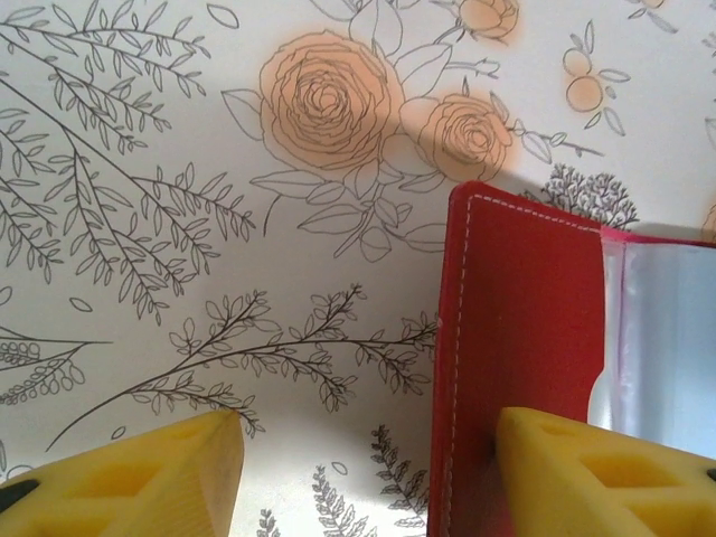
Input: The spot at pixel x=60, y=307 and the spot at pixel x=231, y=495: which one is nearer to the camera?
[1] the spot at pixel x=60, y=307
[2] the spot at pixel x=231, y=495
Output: [2]
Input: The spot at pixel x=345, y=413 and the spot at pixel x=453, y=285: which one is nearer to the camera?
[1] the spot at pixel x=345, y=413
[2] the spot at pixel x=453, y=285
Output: [2]
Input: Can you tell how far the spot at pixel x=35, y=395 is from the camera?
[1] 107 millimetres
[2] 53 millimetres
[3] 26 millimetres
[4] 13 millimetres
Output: [1]
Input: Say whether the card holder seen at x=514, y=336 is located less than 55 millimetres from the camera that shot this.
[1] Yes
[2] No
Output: [2]
